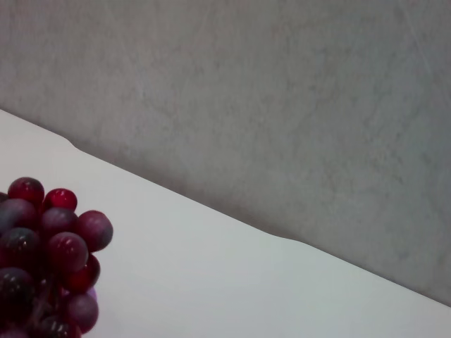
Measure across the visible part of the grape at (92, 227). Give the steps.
Physical span ≈ 2.1 cm
Edges: (82, 213), (106, 245)
Apparent span = √((106 - 82)² + (245 - 213)²) = 40 px
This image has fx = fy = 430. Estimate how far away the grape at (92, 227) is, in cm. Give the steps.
Distance from the camera = focal length × physical span / apparent span = 430 × 2.1 / 40 = 22.6 cm
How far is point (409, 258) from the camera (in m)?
0.568
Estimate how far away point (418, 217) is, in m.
0.553
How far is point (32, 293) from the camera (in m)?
0.182
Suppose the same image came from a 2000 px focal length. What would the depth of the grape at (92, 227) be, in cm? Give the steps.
Distance from the camera = focal length × physical span / apparent span = 2000 × 2.1 / 40 = 105.0 cm
